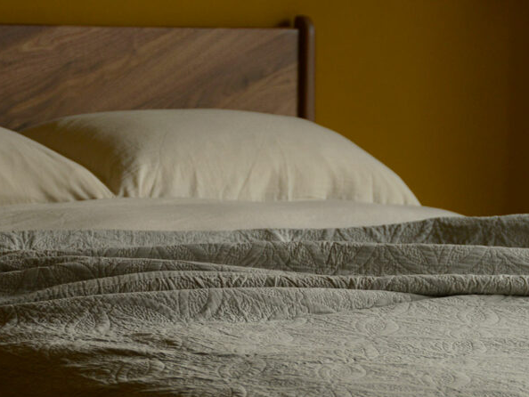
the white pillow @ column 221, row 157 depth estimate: 8 feet
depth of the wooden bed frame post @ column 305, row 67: 10 feet
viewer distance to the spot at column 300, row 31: 10 feet
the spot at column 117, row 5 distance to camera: 9 feet
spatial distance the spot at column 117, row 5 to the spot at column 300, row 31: 1 foot
